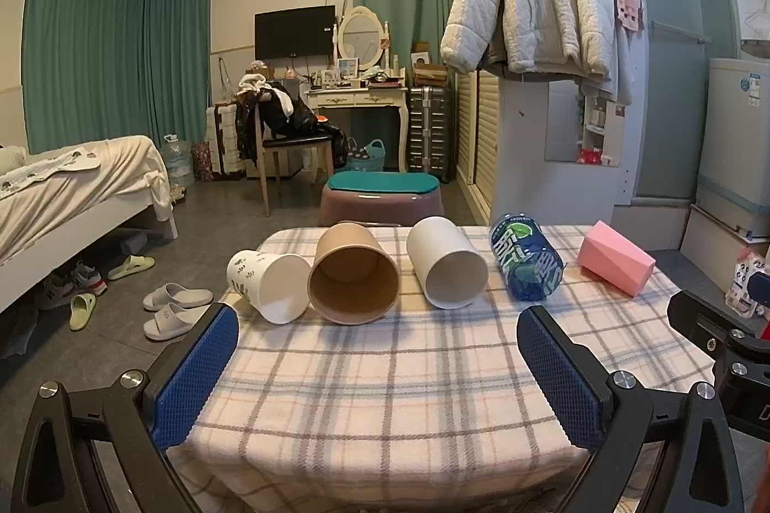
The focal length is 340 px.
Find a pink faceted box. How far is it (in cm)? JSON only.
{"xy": [609, 255], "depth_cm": 34.4}
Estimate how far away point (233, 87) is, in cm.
288.2
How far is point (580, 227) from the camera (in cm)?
51.7
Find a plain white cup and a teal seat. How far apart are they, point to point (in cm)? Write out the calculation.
Plain white cup: pixel (449, 267), depth ~ 33.8 cm
Teal seat: pixel (368, 182), depth ~ 95.2 cm
Difference in the image plane ~ 16.5 cm
Depth difference = 95.2 - 33.8 = 61.4 cm
Straight-line distance = sqrt(difference in the image plane**2 + depth difference**2) = sqrt(16.5**2 + 61.4**2) = 63.6 cm
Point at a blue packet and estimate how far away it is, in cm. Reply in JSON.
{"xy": [532, 267], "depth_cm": 33.1}
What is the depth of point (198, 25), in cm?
271.6
